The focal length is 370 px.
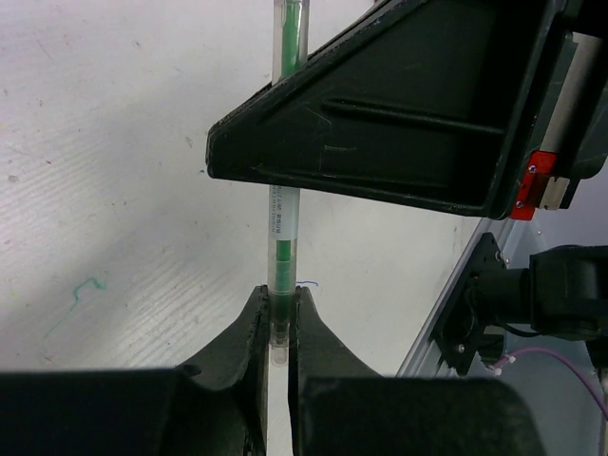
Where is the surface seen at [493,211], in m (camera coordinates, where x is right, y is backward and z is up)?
(0.052, -0.105, 0.006)

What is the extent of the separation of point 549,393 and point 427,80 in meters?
0.670

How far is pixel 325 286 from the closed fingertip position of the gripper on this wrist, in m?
0.157

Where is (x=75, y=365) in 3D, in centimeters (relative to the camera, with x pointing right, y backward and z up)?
(-11.6, -18.2, -6.7)

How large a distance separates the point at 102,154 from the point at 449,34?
18.7cm

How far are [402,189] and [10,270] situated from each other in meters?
0.180

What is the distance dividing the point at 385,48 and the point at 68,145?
6.96 inches

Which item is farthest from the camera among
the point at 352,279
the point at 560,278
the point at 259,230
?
the point at 560,278

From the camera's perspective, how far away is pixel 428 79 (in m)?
0.099

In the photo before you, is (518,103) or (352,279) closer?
(518,103)

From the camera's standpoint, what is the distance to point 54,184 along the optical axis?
187 millimetres

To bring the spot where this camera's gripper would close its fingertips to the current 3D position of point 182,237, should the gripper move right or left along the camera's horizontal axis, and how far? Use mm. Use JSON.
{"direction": "left", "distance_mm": 70}

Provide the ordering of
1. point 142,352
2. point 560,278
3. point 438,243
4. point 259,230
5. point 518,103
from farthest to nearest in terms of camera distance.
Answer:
point 438,243 > point 560,278 > point 259,230 > point 142,352 > point 518,103

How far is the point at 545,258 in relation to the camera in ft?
1.242

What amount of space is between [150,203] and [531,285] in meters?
0.371

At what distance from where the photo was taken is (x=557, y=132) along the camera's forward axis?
9.7 cm

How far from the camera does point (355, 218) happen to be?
0.339 meters

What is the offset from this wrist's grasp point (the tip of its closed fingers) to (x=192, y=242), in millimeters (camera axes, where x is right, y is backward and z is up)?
(-65, -83, 17)

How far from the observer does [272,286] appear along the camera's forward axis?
0.405 ft

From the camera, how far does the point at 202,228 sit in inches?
9.37

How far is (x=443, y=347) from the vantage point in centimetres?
39.4

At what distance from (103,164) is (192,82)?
85 millimetres

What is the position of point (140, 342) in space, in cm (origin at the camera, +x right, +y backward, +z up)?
(-9.4, -20.3, -6.2)

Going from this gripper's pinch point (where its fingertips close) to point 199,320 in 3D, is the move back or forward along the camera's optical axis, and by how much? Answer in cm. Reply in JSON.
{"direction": "forward", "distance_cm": 7.9}

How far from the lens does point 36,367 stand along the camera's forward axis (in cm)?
17.1

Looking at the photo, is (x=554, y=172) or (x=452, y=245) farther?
(x=452, y=245)
